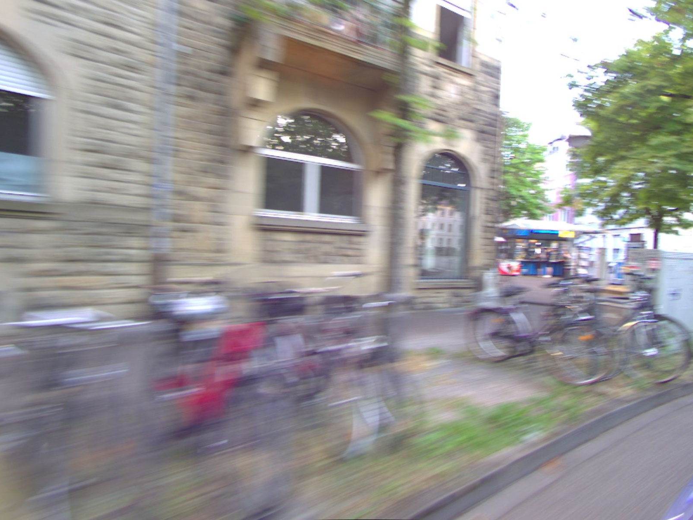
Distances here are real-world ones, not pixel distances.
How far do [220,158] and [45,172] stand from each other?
7.56 ft

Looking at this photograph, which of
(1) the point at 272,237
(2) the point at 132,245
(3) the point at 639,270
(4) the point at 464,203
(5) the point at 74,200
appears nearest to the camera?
(3) the point at 639,270

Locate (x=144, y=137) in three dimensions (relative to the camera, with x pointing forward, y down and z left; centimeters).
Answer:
(648, -174, 296)

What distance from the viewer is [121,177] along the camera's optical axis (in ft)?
20.4

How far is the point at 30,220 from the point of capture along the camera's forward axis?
5561 millimetres

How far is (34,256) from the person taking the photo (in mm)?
5601

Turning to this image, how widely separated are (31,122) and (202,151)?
2205mm

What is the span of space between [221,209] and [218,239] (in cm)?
47

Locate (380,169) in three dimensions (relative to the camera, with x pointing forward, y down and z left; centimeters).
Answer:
(843, -171, -68)

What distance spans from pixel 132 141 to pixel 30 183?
1352 millimetres

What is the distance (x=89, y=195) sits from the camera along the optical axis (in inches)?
236

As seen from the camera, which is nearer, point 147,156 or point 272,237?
point 147,156

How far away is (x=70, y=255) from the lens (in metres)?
5.84

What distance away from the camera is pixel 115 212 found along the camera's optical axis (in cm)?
618

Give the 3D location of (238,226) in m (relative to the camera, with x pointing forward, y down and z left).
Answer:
(7.25, -0.54, 1.79)

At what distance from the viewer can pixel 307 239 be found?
7900mm

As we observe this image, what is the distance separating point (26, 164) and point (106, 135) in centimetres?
100

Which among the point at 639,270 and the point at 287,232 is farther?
the point at 287,232

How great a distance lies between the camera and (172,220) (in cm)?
676

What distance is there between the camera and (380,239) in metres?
8.75

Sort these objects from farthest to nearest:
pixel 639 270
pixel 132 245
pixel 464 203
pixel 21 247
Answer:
pixel 464 203 > pixel 132 245 > pixel 21 247 > pixel 639 270

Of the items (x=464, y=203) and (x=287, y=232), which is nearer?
(x=287, y=232)

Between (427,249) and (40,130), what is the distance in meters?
12.5
